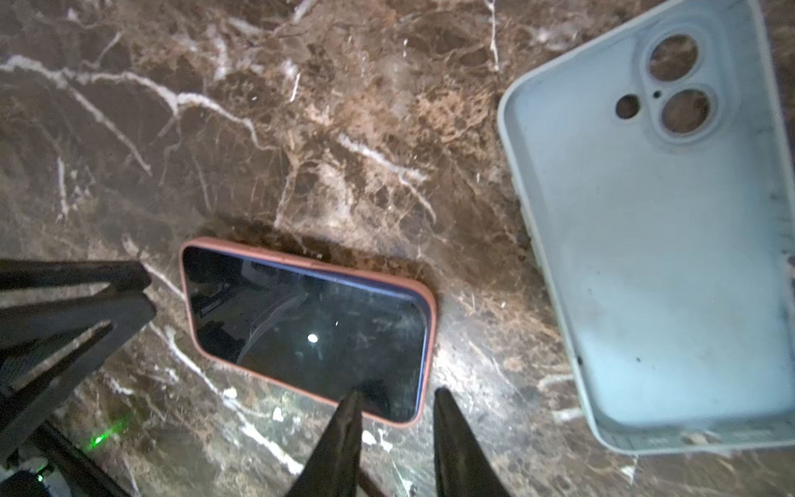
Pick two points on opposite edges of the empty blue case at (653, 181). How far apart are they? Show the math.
True size ≈ 15.3 cm
Edge pixels: (620, 26), (712, 451)
Apparent size = √((712 - 620)² + (451 - 26)²) = 435 px
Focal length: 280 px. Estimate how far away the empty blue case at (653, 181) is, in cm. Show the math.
Depth = focal length · true size / apparent size = 280 · 15.3 / 435 = 9.8 cm
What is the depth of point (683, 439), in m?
0.115
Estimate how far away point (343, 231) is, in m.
0.146
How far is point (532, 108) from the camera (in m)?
0.108
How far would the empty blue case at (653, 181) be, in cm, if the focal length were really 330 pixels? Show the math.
Depth = focal length · true size / apparent size = 330 · 15.3 / 435 = 11.6 cm
